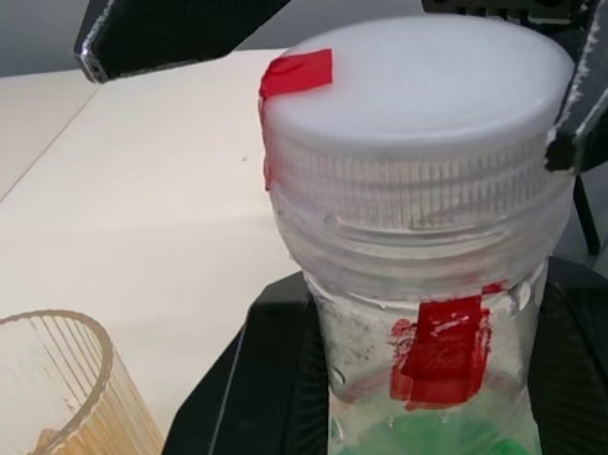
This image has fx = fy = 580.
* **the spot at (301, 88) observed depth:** 67 mm.
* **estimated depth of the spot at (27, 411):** 221 mm.
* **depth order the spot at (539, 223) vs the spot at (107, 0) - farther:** The spot at (107, 0).
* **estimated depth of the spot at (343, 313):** 71 mm.
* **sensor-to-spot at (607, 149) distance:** 62 mm.
